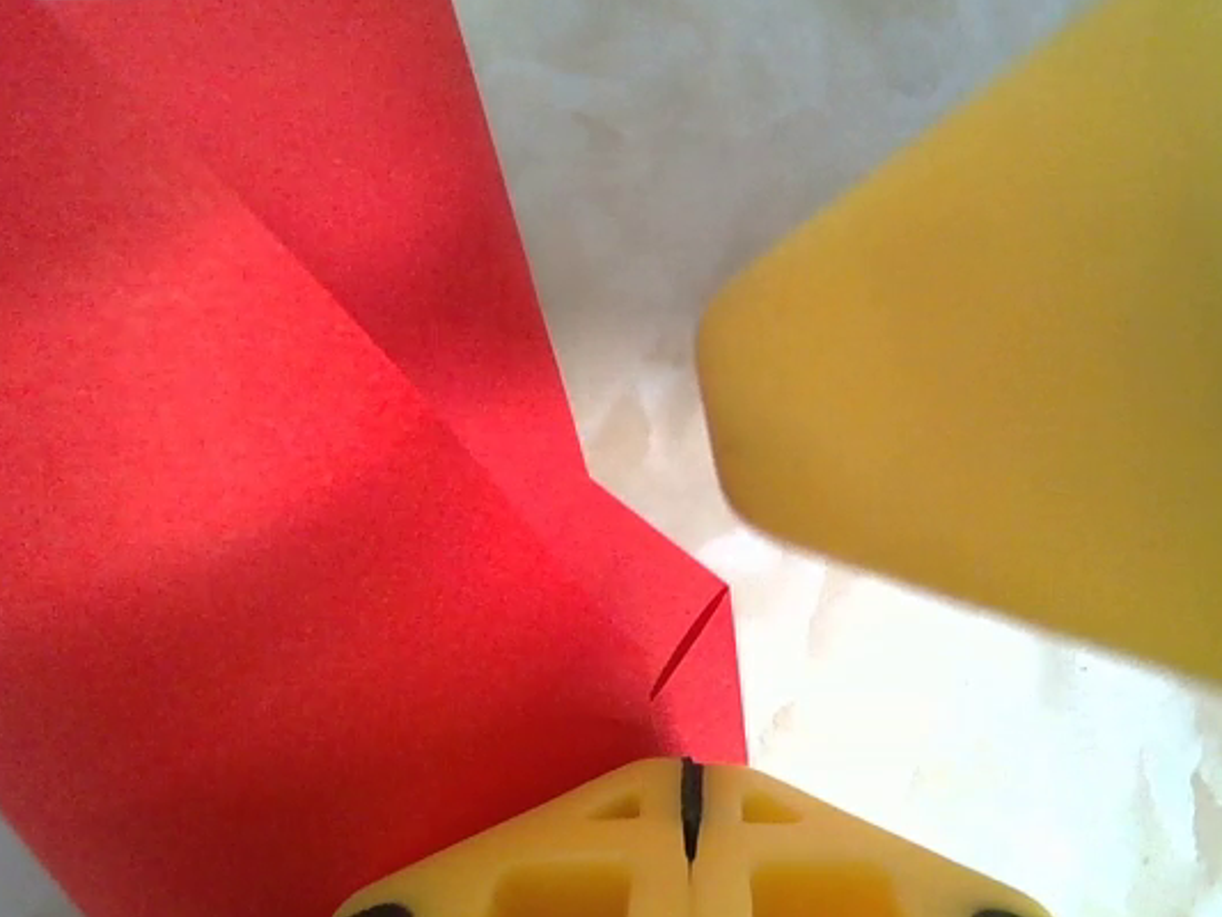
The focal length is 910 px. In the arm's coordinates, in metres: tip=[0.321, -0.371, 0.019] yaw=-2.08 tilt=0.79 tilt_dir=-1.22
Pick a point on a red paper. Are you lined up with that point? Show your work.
Red paper: pixel (315, 608)
Where the gripper would land, going straight down: (688, 812)
Gap right in the picture: about -0.038 m
Gap up in the picture: about 0.021 m
Picture right, in the arm's axes = (cos(yaw), sin(yaw)) = (cos(-2.08), sin(-2.08)) = (-0.487, -0.873)
Picture up, in the arm's axes = (-sin(yaw), cos(yaw)) = (0.873, -0.487)
Move = gap right * picture right + gap up * picture up = -0.038 * (-0.487, -0.873) + 0.021 * (0.873, -0.487) = (0.037, 0.023) m
Goal = tip + move = (0.321, -0.371) + (0.037, 0.023) = (0.358, -0.348) m
Length of the move = sqrt(0.037^2 + 0.023^2) = 0.044 m
Lined up (within 0.02 m)? 0.044 >= 0.02, so no
